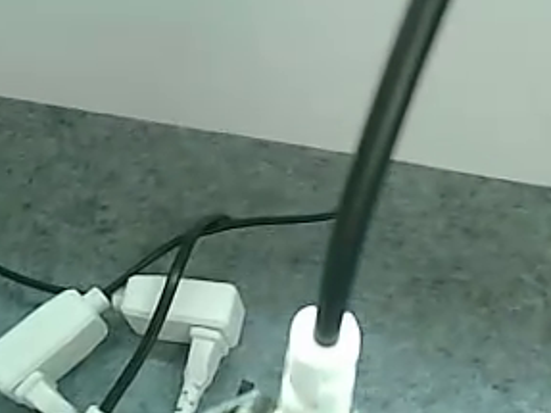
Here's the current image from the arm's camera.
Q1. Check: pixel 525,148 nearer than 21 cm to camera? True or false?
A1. False

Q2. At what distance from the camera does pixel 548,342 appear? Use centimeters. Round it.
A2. Somewhere near 39 cm.

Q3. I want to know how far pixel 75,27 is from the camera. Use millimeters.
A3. The camera is 444 mm from pixel 75,27.

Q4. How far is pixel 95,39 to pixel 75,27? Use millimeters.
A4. My estimate is 10 mm.

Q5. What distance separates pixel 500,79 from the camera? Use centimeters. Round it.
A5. I'd estimate 40 cm.

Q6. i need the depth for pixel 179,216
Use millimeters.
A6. About 449 mm.

